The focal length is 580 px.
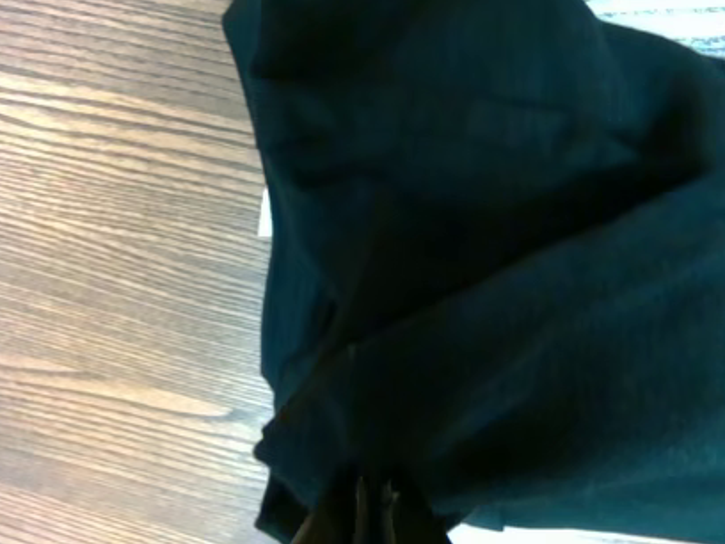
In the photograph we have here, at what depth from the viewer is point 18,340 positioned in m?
0.333

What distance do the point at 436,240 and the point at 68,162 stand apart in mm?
179

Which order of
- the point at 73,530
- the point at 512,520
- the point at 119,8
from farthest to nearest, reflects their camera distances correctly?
the point at 73,530, the point at 512,520, the point at 119,8

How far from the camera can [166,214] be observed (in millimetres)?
277

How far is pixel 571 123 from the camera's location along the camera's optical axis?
20.8 centimetres

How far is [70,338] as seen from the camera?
1.064 feet

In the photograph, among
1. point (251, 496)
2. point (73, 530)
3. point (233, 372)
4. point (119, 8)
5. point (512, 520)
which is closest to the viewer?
point (119, 8)

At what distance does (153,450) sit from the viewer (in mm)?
352

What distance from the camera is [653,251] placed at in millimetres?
213

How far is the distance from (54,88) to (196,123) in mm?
67

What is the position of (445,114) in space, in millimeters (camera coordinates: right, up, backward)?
(31, 58, -214)

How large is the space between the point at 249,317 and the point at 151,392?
0.086 m

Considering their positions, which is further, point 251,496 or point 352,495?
point 251,496

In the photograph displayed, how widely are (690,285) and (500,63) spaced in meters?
0.110

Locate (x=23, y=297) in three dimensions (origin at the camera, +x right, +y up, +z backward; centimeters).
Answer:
(-18.4, -1.4, -31.8)

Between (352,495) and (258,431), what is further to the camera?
(258,431)

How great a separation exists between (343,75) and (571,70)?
0.082m

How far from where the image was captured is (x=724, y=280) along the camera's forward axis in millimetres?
213

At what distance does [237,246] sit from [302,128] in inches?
3.01

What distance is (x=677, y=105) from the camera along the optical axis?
0.672ft

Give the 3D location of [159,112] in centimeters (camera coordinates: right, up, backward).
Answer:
(-8.9, 6.9, -25.6)

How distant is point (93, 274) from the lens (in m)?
0.302
